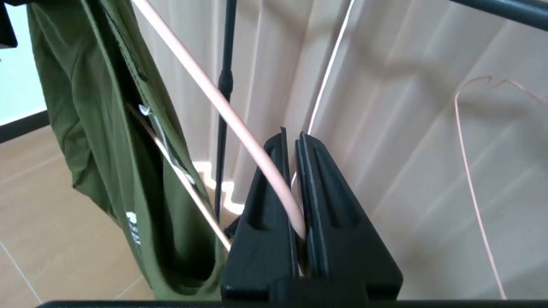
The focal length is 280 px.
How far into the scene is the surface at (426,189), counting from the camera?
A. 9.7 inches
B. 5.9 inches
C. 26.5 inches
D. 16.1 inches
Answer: C.
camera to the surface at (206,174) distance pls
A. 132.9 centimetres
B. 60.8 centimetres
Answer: A.
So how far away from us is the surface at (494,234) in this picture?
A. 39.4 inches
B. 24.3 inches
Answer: B.
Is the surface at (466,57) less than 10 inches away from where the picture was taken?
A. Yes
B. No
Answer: B.
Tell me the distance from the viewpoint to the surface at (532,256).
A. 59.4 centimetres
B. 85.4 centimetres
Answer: A.
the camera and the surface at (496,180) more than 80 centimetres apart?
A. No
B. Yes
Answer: A.
